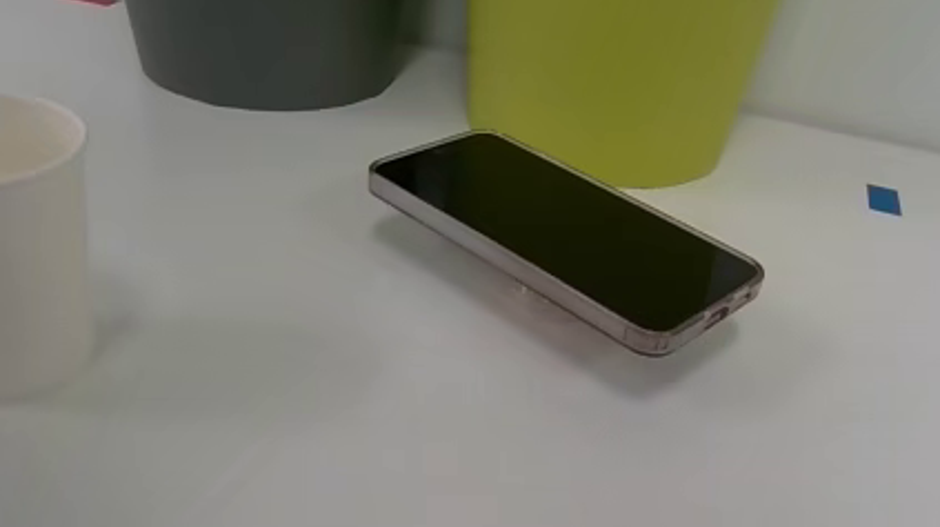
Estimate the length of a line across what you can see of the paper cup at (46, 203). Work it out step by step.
True size ≈ 9.6 cm
Edges: (46, 103), (46, 388)
Size in pixels = 388 - 103 = 285 px
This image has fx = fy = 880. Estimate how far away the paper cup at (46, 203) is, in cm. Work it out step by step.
Depth = focal length * true size / size in pixels = 880 * 9.6 / 285 = 29.6 cm
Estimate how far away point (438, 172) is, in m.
0.380
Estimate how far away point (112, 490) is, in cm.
26.7
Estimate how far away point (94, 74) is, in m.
0.515
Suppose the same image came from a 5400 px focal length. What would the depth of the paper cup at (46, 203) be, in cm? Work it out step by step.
Depth = focal length * true size / size in pixels = 5400 * 9.6 / 285 = 181.9 cm
